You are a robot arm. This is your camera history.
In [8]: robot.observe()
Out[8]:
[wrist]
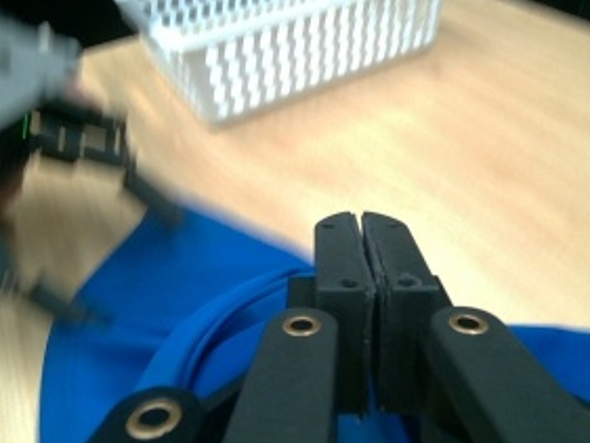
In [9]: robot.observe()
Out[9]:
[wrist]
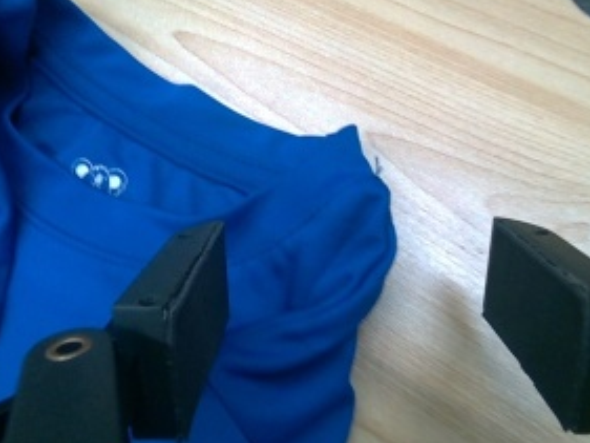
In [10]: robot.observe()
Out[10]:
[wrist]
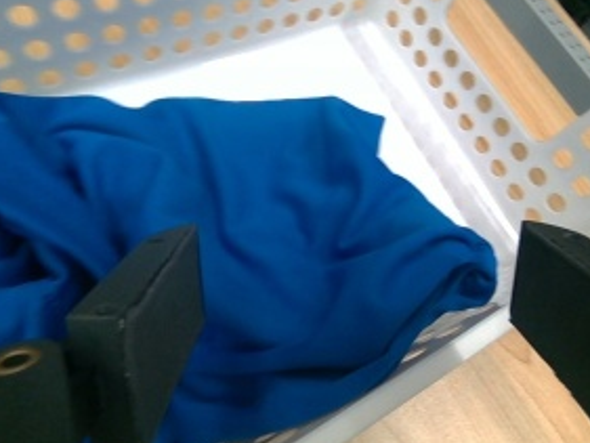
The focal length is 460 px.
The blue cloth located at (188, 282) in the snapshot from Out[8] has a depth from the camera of 10.1 inches.
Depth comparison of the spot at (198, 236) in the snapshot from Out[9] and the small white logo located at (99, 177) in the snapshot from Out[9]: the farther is the small white logo located at (99, 177) in the snapshot from Out[9].
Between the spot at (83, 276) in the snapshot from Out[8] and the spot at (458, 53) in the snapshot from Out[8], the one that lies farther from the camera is the spot at (458, 53) in the snapshot from Out[8].
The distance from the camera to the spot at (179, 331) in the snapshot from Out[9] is 2.7 inches.
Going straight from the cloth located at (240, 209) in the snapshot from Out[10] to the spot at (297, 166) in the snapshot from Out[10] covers 1.1 inches.
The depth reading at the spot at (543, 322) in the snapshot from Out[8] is 8.9 inches.
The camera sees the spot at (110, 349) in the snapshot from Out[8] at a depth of 8.8 inches.
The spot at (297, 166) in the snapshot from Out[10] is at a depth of 6.7 inches.
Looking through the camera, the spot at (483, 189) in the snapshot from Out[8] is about 11.6 inches away.
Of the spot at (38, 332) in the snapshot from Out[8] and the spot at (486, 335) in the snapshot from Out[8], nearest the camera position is the spot at (486, 335) in the snapshot from Out[8].
